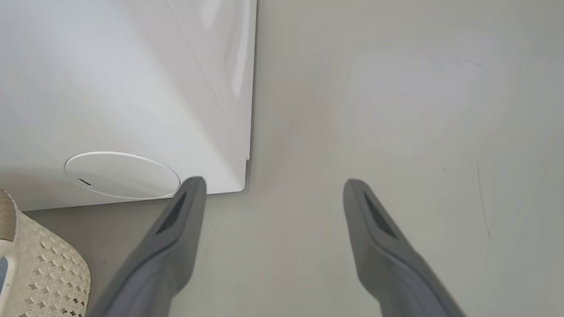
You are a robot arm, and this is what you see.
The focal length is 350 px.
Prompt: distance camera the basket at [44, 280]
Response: Somewhere near 29.9 centimetres.

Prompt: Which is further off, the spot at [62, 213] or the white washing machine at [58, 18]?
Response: That would be the spot at [62, 213].

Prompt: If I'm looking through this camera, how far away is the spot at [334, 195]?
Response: It's roughly 36.3 centimetres from the lens.

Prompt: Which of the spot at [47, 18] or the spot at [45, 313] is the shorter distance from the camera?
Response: The spot at [47, 18] is the nearer one.

